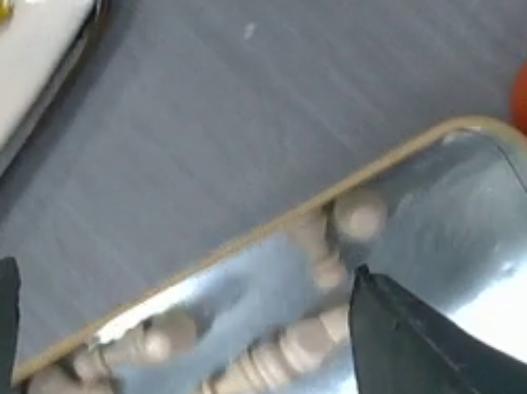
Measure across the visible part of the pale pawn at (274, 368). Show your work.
Real size: about 1.6 cm
Endpoints: (261, 341), (284, 387)
Size in the image = sqrt((284 - 261)^2 + (387 - 341)^2) = 51 px
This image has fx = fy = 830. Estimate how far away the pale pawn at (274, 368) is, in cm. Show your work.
Depth = focal length * real size / size in the image = 830 * 1.6 / 51 = 26.0 cm
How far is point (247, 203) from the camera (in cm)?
28.6
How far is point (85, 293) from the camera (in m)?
0.297
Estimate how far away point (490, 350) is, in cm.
10.3
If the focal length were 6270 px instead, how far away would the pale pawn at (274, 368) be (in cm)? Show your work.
Depth = focal length * real size / size in the image = 6270 * 1.6 / 51 = 196.7 cm
